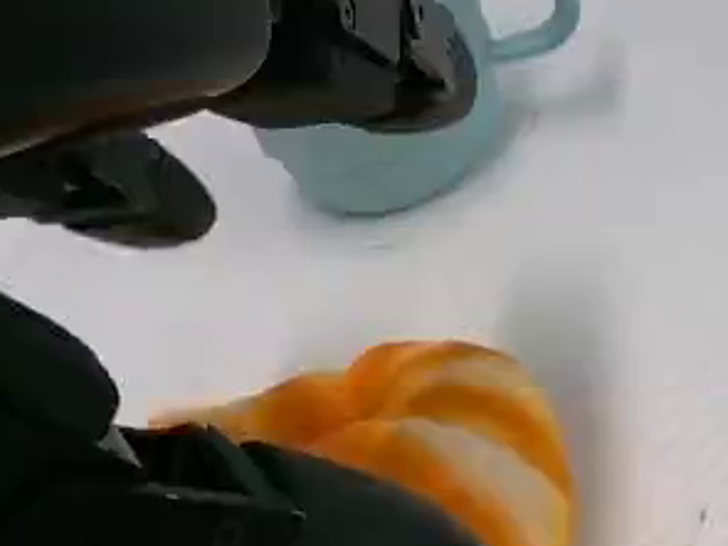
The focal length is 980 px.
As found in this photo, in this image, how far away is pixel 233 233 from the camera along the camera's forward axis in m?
0.33

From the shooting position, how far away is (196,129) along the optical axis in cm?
39.8

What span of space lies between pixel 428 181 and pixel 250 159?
95 millimetres

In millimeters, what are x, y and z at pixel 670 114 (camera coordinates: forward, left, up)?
(295, -89, 46)

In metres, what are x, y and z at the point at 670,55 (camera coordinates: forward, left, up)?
(0.317, -0.095, 0.068)

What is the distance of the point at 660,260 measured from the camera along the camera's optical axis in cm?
25.2

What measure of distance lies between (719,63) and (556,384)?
0.13 meters

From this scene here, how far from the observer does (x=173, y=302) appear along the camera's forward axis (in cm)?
31.7

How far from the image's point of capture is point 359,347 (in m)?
0.27

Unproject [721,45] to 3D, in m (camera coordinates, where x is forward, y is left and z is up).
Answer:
(0.310, -0.109, 0.069)

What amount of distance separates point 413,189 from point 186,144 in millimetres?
133

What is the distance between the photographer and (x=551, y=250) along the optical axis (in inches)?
10.60

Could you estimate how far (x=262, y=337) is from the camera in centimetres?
28.7

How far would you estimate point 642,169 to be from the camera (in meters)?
0.28

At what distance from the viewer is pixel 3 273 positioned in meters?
0.37
